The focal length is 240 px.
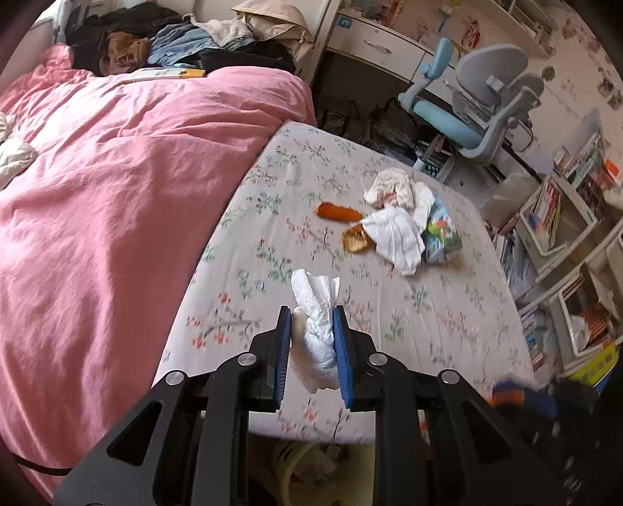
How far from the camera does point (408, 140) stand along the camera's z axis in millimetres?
1305

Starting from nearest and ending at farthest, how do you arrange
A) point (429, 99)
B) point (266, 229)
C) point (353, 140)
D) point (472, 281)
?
point (266, 229) → point (472, 281) → point (429, 99) → point (353, 140)

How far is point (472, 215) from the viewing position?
456 mm

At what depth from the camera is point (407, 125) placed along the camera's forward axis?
4.430ft

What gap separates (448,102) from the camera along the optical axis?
81.9cm

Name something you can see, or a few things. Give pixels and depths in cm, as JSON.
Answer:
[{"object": "printed packet", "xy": [442, 233], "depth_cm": 27.8}, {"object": "floral sheet", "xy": [428, 311], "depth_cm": 25.4}, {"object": "crumpled white tissue", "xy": [315, 343], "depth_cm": 10.7}]

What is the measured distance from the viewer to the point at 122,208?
0.546 feet

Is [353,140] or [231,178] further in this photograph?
[353,140]

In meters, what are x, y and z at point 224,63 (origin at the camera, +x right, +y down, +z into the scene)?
(-0.252, -0.563, 0.511)

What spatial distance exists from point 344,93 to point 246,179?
1.43 metres

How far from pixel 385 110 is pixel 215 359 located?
1.58 metres

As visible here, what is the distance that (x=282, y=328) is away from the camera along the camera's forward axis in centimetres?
9.7

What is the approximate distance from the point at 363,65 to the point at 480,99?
927mm

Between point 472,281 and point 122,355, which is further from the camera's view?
point 472,281

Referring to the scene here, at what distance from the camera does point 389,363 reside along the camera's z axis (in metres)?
0.07

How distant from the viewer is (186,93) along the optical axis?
1.012 ft

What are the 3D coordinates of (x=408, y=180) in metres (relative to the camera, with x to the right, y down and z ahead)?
(0.144, -0.106, 0.320)

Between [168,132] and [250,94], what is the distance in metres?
0.22
